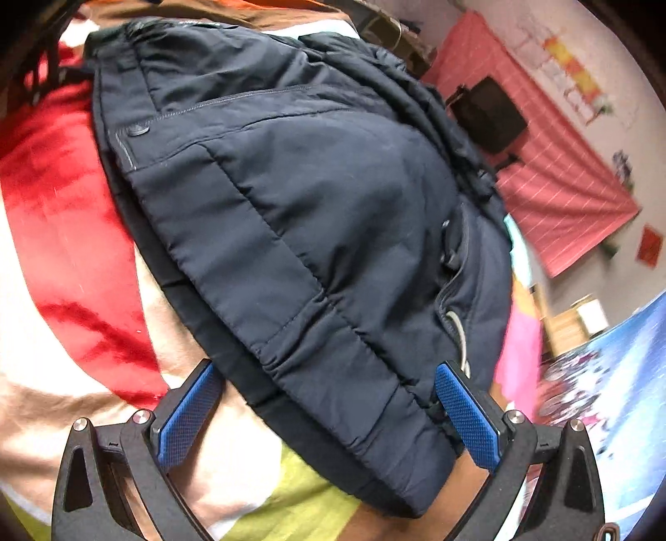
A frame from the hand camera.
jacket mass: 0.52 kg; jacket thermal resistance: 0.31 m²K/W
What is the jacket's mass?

The jacket's mass is 0.52 kg.

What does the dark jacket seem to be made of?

It seems to be made of padded synthetic fabric.

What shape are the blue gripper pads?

Roughly rectangular

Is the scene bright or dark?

Bright

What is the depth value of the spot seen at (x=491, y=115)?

Roughly 1.087 metres from the viewpoint.

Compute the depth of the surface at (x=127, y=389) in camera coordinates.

I'd say 0.072 metres.

